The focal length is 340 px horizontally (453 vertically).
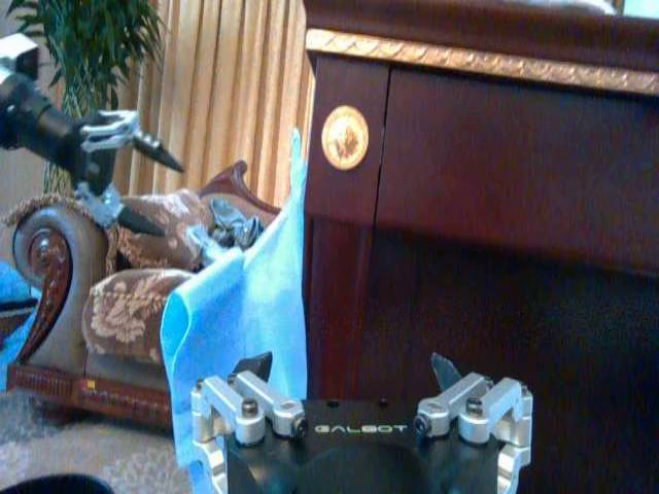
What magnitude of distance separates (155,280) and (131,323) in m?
0.126

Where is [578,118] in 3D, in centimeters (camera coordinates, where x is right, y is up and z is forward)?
(22.5, 9.3, 30.5)

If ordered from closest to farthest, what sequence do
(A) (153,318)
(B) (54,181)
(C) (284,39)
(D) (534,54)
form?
(D) (534,54) → (A) (153,318) → (B) (54,181) → (C) (284,39)

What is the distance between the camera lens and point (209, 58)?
105.40 inches

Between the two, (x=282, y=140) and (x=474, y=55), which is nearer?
(x=474, y=55)

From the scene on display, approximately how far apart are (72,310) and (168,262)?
32.7cm

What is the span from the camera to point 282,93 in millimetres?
2618

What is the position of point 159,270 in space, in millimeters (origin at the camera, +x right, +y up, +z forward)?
(-615, -43, 1183)

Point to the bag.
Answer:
(247,309)

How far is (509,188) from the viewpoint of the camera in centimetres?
31.0

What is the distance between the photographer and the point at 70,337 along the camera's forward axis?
1.165 meters

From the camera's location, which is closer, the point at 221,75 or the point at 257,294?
the point at 257,294

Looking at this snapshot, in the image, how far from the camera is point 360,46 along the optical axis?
1.016 ft

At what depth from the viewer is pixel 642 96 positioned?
0.296 metres

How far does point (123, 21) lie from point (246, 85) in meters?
0.866

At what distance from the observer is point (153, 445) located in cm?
118.0

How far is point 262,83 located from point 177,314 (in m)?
2.625

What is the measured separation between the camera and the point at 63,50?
190.3 cm
